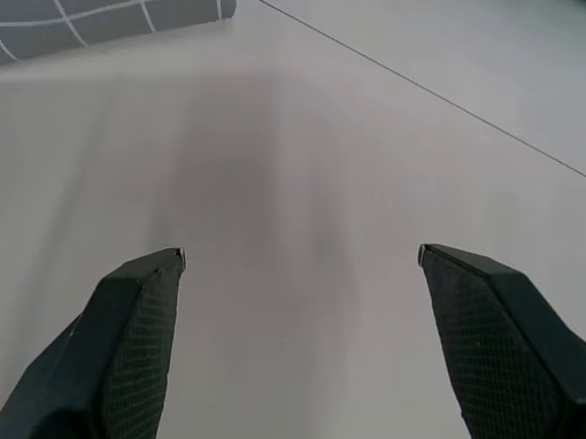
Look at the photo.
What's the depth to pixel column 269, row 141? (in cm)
About 25.6 centimetres.

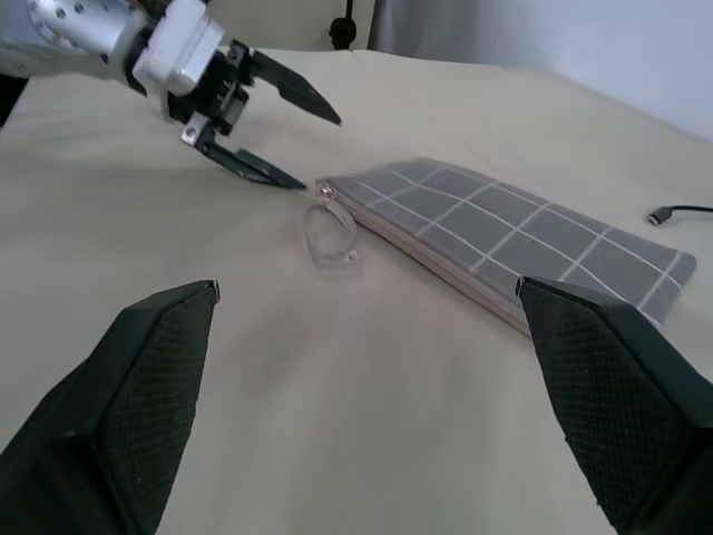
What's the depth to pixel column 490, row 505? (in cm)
About 15.9 centimetres.

